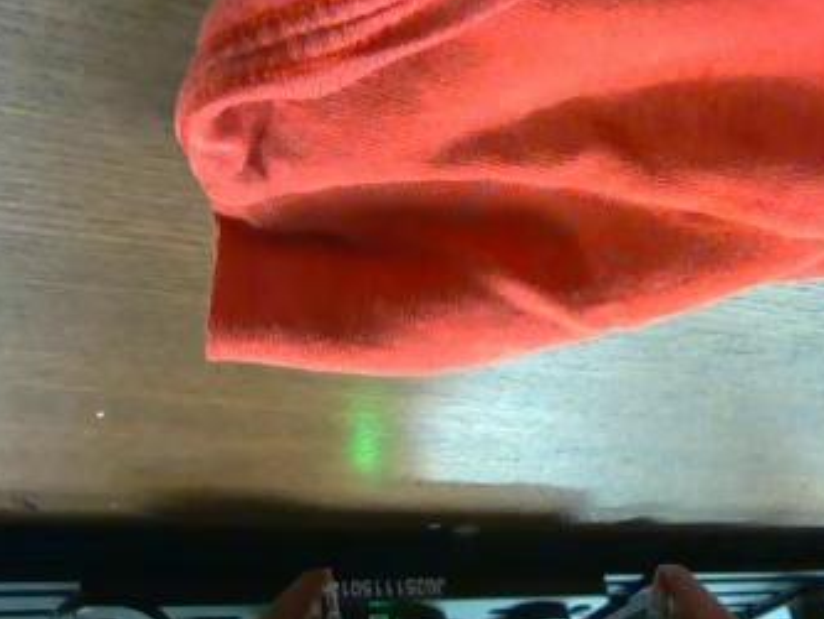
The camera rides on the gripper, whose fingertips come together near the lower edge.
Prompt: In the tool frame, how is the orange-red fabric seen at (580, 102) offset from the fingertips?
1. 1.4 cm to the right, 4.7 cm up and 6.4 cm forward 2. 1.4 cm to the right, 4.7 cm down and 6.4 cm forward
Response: 1

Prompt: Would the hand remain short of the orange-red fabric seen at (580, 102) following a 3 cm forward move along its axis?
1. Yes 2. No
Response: 1

